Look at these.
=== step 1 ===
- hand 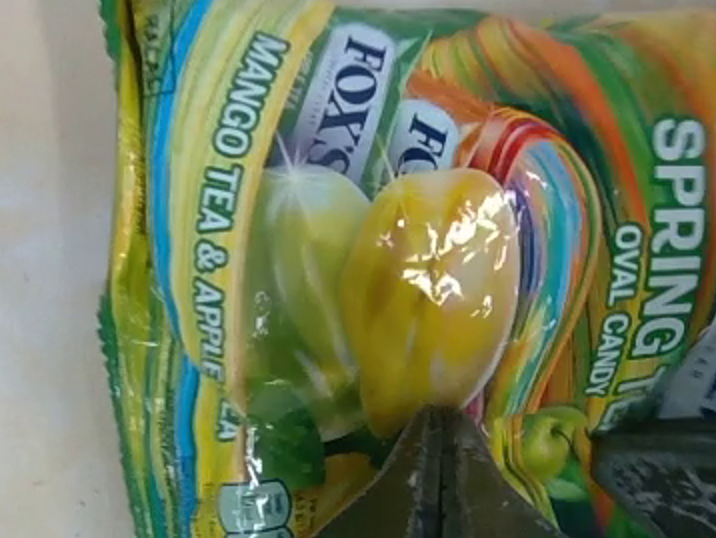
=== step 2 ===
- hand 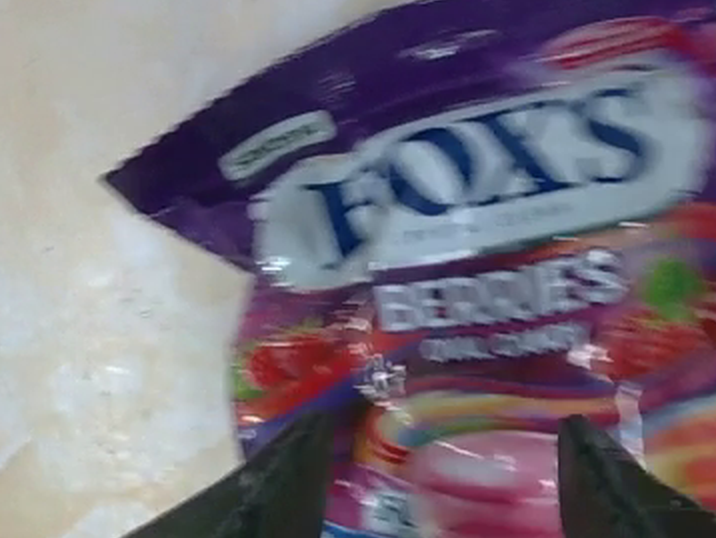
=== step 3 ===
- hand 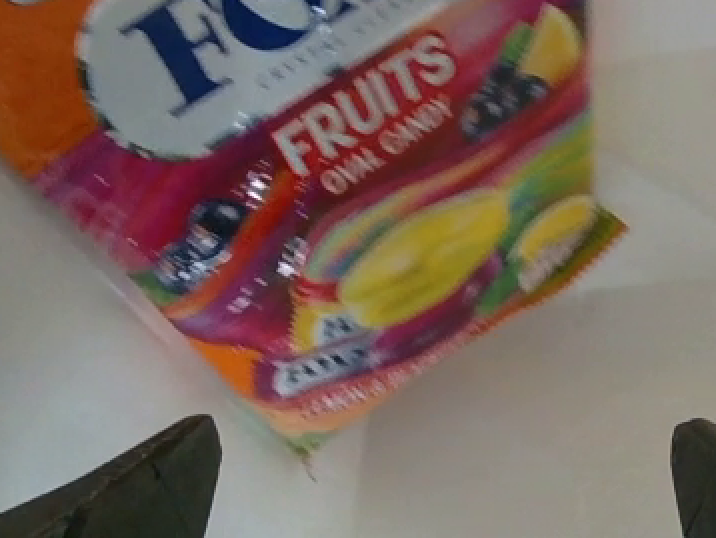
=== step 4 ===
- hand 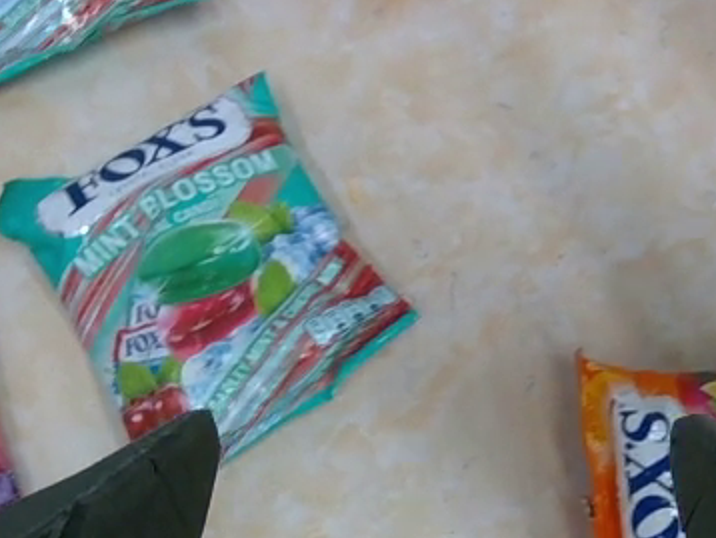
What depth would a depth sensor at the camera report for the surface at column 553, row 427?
34.1 cm
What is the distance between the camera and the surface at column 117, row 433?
33.7 cm
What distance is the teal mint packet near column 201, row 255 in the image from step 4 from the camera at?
32.3 cm
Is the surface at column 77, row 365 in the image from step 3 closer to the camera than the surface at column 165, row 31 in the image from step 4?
Yes
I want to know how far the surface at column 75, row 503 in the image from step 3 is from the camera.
10.3 cm
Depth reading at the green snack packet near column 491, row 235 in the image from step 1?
12.9 cm
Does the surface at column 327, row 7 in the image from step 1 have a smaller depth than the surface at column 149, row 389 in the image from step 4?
Yes
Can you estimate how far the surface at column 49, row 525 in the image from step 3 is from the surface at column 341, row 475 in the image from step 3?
18.4 cm
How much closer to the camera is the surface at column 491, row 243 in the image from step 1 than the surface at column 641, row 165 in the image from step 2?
2.9 cm
